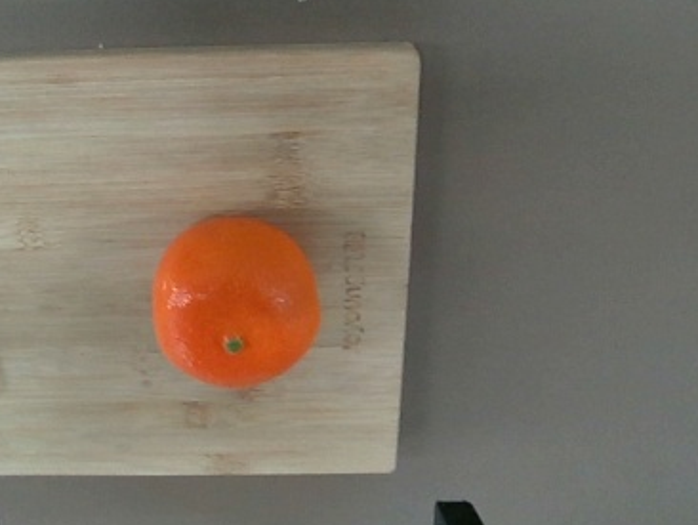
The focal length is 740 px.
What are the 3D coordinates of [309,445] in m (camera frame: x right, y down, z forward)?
(-0.022, 0.101, 0.411)

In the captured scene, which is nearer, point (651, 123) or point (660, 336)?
point (651, 123)

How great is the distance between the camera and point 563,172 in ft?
1.171

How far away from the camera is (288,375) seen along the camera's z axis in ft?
1.268

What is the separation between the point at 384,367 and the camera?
38.8cm

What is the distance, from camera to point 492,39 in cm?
32.3

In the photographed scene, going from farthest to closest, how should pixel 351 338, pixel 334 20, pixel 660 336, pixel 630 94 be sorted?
pixel 660 336 > pixel 351 338 > pixel 630 94 > pixel 334 20

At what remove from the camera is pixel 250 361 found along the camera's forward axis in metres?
0.309

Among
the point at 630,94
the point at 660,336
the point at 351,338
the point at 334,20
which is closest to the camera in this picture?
the point at 334,20

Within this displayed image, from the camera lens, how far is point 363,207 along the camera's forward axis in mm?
342

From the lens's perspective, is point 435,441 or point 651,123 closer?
point 651,123

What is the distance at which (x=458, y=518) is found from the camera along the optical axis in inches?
5.64

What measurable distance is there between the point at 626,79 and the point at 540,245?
3.40 inches

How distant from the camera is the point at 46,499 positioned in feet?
1.428

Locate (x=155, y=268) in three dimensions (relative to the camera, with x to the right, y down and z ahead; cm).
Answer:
(-9.4, 0.3, 34.9)

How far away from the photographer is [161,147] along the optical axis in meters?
0.319

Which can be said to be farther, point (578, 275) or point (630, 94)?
point (578, 275)

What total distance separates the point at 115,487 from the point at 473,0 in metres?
0.334

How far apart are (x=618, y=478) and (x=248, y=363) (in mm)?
263

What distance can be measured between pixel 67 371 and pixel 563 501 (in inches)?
11.88

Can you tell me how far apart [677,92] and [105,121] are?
0.831ft

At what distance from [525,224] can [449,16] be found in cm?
10.9

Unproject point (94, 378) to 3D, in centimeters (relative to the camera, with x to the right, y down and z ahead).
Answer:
(-13.4, 6.1, 37.9)
